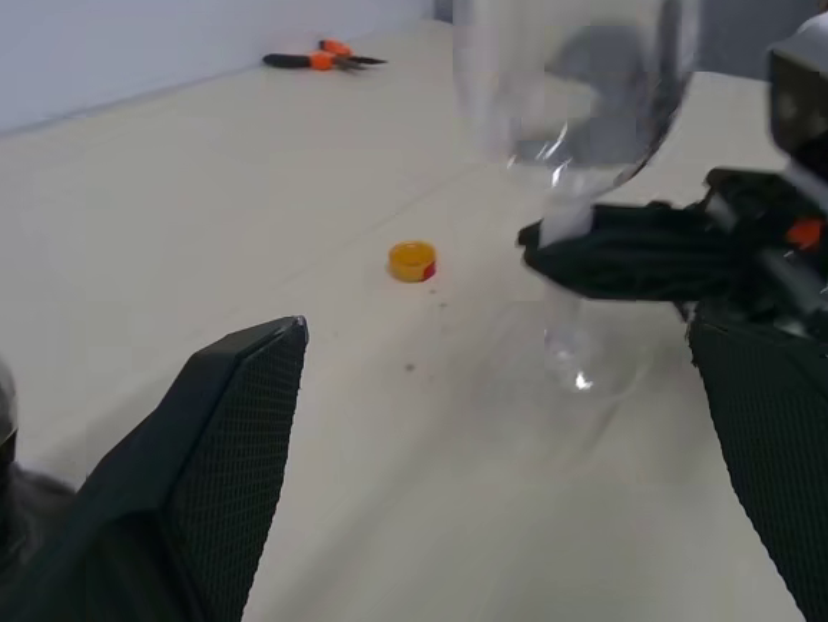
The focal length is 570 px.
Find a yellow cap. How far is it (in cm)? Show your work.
Pixel: (413, 260)
Endpoints: (388, 261), (436, 261)
Size in pixels = 436 - 388 = 48 px
Physical size ≈ 2.9 cm
Depth = focal length * physical size / size in pixels = 570 * 2.9 / 48 = 34.4 cm
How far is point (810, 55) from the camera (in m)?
0.17
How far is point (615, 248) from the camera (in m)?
0.20
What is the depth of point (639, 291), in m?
0.20
